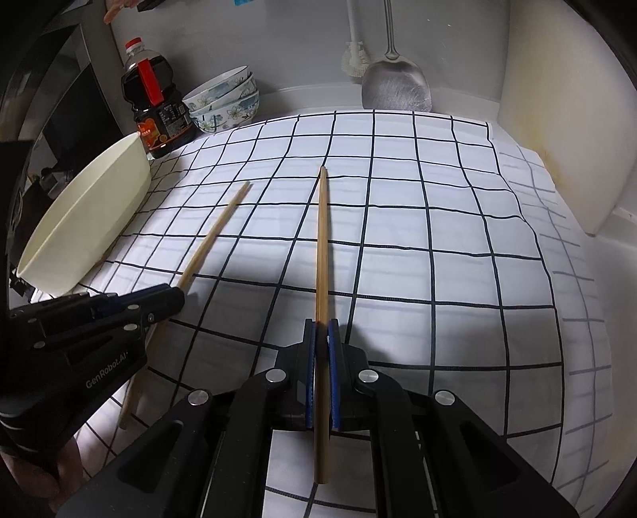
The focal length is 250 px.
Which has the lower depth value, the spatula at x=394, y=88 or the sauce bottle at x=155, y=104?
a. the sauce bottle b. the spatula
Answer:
b
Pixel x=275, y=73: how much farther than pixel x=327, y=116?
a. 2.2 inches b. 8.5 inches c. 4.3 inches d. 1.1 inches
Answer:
a
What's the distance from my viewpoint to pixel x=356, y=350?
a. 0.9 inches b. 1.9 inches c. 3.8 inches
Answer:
c
